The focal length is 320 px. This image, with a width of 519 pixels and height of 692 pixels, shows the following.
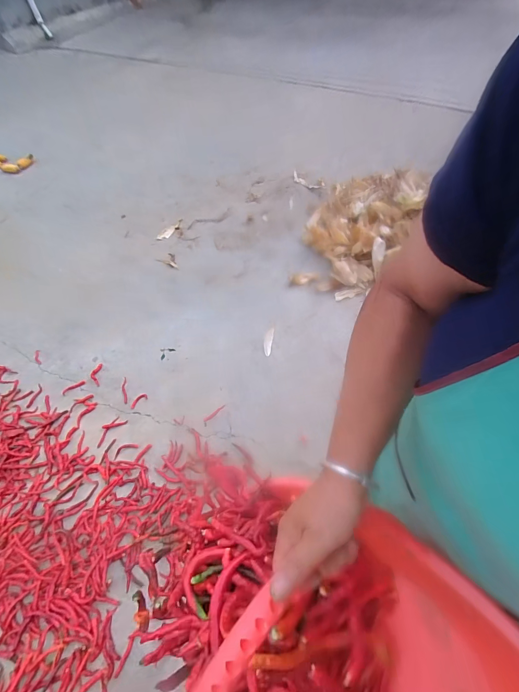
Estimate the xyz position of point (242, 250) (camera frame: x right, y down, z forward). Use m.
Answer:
(-0.091, -0.538, 1.803)

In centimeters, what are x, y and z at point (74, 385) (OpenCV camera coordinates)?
(-85.2, 18.1, 151.6)

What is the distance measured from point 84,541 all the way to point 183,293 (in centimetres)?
121.3

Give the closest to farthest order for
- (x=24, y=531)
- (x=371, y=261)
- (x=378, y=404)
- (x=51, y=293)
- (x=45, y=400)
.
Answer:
(x=378, y=404)
(x=24, y=531)
(x=45, y=400)
(x=371, y=261)
(x=51, y=293)

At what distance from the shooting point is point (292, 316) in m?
1.601

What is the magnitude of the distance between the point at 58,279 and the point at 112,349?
2.348 feet

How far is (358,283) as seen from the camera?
1.697 metres

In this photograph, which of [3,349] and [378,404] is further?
[3,349]

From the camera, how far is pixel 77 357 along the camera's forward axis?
1619 mm

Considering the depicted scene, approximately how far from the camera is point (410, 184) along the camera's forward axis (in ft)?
5.554

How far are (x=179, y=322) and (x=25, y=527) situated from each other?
39.80 inches

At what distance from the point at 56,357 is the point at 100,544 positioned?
934mm

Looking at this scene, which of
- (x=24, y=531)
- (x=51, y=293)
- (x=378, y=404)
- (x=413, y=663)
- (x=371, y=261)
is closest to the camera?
(x=378, y=404)

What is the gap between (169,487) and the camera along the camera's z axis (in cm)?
119.2

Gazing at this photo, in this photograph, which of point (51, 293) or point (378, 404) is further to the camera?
point (51, 293)

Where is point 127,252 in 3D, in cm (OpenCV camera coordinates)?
(-83.0, -59.4, 204.6)

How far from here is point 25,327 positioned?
70.15 inches

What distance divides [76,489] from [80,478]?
0.040 metres

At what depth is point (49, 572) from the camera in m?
1.075

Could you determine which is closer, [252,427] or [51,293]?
[252,427]

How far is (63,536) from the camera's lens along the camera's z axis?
113.5cm

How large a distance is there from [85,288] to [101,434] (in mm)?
958

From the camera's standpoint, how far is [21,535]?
1146 millimetres
